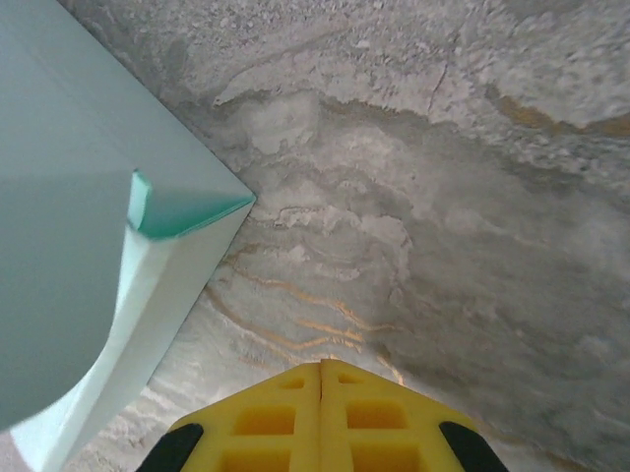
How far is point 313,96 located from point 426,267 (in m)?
0.055

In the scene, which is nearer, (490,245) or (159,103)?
(490,245)

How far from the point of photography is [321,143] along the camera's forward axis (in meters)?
0.105

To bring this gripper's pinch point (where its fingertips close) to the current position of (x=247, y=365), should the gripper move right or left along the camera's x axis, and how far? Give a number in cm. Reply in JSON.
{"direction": "left", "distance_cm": 2.4}

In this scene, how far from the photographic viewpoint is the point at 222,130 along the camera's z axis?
122mm

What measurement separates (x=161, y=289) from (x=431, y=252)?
0.071m

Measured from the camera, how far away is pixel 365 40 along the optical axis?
0.314 ft

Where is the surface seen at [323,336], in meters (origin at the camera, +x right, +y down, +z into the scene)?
(0.002, 0.029, 0.112)

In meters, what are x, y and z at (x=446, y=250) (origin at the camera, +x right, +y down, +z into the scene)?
(0.031, 0.003, 0.091)

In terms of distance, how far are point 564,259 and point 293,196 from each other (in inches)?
2.69

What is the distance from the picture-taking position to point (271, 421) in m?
0.073

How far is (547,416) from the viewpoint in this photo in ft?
0.276

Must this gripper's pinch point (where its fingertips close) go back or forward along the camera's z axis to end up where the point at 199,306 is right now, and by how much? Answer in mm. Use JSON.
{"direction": "forward", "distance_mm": 43}

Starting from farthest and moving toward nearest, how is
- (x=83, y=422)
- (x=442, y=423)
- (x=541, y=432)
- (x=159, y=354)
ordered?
(x=159, y=354) > (x=83, y=422) > (x=541, y=432) > (x=442, y=423)

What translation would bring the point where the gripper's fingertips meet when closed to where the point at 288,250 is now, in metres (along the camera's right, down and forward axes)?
(-0.009, -0.031, 0.021)

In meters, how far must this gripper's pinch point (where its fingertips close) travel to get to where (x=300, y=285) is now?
0.030

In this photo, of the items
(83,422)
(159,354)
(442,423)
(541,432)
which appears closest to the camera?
(442,423)

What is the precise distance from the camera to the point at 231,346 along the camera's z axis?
13.1 centimetres

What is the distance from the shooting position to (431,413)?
66 millimetres

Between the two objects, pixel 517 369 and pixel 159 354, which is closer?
pixel 517 369

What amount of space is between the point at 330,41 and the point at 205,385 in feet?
0.398

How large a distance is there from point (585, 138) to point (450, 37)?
0.117 feet

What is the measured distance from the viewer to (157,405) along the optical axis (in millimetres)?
155

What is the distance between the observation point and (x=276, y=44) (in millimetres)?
109

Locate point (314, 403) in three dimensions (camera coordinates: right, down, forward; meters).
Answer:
(0.000, 0.031, 0.070)

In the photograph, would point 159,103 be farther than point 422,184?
Yes

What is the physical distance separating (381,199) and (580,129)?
1.73 inches
